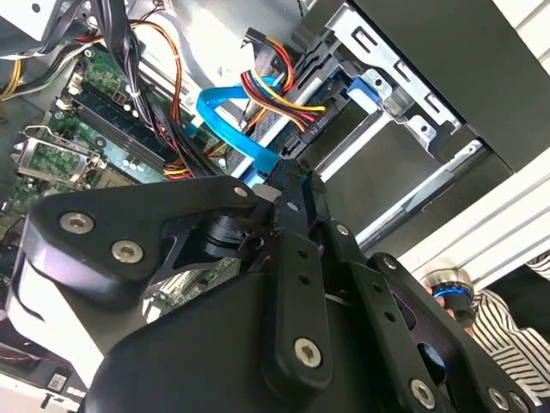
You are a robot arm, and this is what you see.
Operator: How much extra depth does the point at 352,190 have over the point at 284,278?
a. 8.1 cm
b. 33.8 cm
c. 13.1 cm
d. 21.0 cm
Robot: d
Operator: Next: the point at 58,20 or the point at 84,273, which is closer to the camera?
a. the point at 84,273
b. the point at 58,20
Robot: a
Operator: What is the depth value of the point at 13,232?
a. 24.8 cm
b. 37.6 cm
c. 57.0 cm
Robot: b
